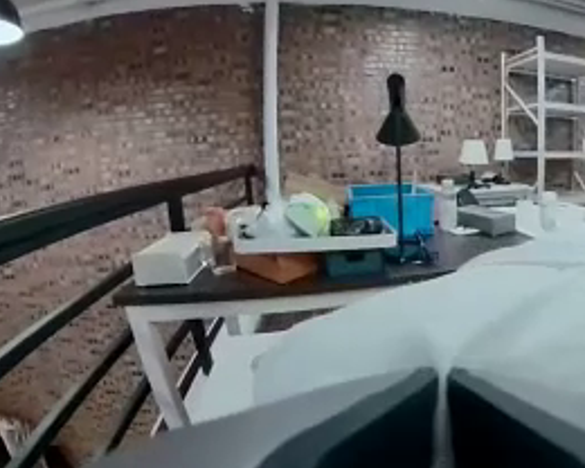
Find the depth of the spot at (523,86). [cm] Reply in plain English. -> The depth of the spot at (523,86) is 257.5 cm.
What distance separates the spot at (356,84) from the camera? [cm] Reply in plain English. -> The range from the camera to the spot at (356,84) is 279.2 cm.
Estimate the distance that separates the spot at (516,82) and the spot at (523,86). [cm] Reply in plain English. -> Taking depth into account, the spot at (516,82) and the spot at (523,86) are 8.6 cm apart.
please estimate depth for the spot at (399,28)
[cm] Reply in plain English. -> The spot at (399,28) sits 264.4 cm from the camera.
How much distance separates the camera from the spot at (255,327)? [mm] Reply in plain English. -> From the viewpoint of this photo, the spot at (255,327) is 2240 mm away.
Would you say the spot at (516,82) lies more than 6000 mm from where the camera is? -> No.
